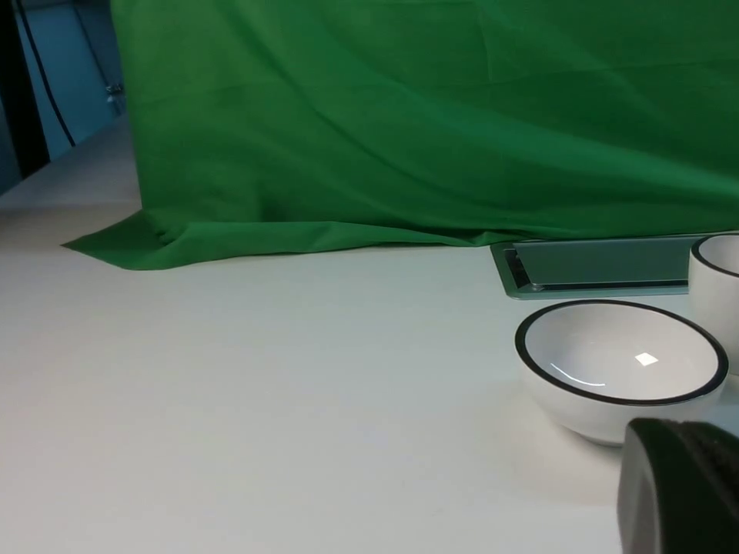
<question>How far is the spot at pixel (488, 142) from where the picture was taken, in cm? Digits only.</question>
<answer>61.3</answer>
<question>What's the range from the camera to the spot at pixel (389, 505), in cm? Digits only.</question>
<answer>34.7</answer>
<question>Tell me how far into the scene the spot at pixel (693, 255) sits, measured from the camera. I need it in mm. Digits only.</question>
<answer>425</answer>
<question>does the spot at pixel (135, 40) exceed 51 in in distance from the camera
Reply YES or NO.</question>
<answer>NO</answer>
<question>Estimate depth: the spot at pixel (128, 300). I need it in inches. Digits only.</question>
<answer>22.1</answer>
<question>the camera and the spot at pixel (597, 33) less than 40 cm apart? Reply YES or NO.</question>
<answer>NO</answer>
